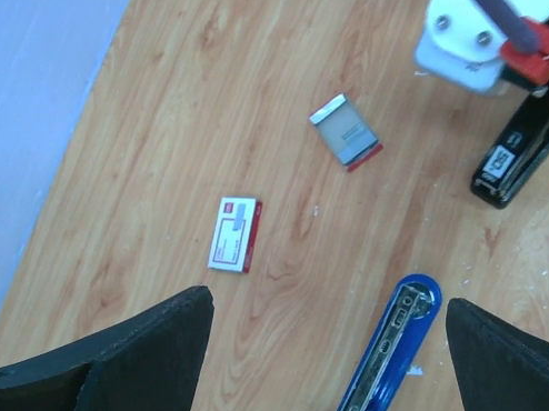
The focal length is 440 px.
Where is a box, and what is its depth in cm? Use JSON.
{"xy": [240, 212], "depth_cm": 40.5}
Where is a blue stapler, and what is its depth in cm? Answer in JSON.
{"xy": [416, 301], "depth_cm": 32.1}
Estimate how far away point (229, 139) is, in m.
0.443
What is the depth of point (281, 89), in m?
0.432
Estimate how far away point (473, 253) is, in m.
0.335
